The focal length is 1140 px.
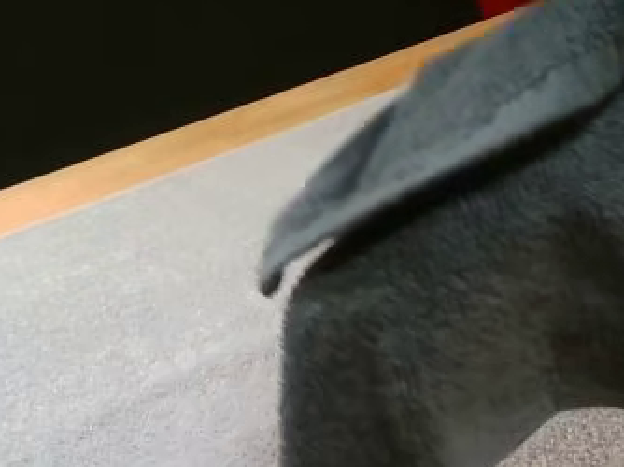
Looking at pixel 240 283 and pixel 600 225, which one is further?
pixel 240 283

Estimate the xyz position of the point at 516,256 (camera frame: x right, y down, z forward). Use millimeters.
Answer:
(51, 6, 283)

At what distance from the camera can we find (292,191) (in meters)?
0.706

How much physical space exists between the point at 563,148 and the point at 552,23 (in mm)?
33

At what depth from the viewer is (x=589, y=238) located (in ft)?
0.925

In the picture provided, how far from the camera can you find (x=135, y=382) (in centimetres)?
56.7

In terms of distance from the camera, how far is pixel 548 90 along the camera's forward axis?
0.914 ft

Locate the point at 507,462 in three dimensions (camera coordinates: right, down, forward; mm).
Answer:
(86, 101, 499)

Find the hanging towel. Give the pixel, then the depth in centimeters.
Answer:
[555,297], 28.8 centimeters

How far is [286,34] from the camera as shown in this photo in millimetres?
1458

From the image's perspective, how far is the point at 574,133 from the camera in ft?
0.916

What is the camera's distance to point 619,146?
27.7 centimetres

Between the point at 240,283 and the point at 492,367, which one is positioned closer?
the point at 492,367

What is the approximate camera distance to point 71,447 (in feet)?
1.742

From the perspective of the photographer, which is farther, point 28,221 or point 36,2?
point 36,2

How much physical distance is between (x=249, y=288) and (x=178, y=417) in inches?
4.13

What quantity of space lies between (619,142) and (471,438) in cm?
8.3

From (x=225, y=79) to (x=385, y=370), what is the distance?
1.167 m
